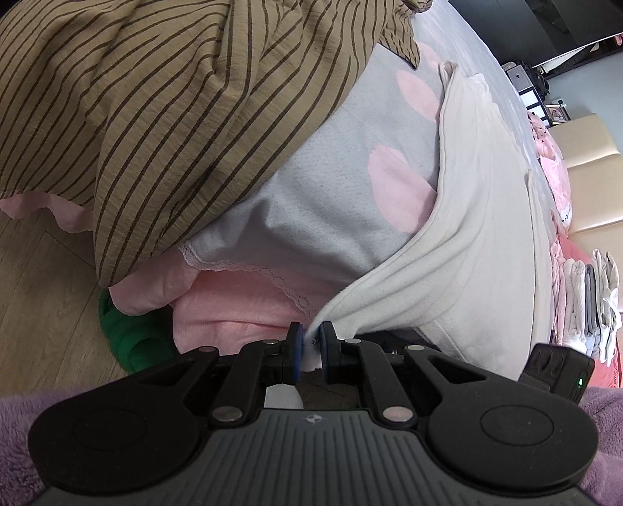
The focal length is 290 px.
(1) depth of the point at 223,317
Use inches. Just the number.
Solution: 9.4
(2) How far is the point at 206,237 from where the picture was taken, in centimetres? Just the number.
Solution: 17.3
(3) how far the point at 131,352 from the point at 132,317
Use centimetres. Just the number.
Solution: 6.2
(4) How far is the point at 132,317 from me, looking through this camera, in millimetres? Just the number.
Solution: 380
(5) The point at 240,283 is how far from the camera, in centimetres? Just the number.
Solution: 23.3
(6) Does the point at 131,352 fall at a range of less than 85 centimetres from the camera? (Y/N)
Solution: Y
